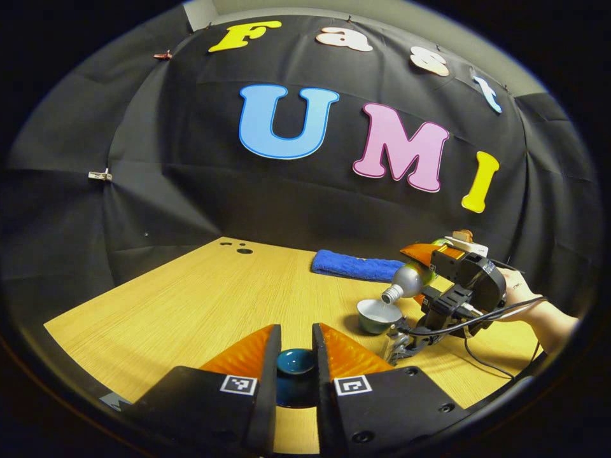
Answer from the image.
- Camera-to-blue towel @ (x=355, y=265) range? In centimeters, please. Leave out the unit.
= 61.1
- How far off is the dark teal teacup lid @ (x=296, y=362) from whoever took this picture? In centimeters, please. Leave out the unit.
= 10.1
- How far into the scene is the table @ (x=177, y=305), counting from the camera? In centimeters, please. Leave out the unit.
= 26.6
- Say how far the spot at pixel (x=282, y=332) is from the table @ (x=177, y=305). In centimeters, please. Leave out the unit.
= 18.3
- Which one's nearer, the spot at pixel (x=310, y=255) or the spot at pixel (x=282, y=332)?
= spot at pixel (x=282, y=332)
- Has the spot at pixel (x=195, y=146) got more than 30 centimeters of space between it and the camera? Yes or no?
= yes
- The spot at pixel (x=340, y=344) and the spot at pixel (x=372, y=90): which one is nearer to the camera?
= spot at pixel (x=340, y=344)
